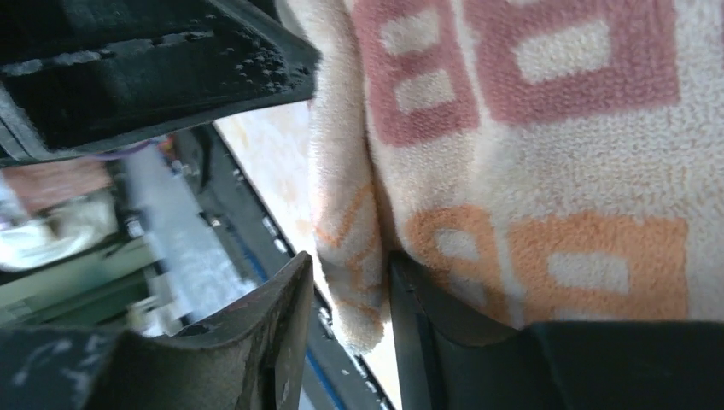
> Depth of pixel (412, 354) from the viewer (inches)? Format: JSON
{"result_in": 4}
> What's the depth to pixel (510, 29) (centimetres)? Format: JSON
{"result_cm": 8}
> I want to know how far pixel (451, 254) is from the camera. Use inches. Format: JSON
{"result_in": 4}
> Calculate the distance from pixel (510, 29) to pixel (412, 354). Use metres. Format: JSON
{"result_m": 0.08}
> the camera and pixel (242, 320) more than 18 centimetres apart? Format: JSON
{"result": false}
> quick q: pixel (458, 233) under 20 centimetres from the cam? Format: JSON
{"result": true}
